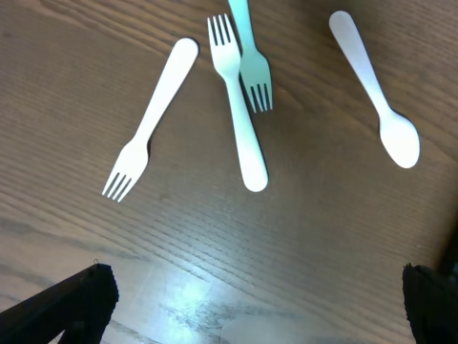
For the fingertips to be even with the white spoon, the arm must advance eight inches.
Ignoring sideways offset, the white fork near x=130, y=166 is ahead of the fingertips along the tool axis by seven inches.
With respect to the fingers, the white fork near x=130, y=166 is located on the left.
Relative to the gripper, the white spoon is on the right.
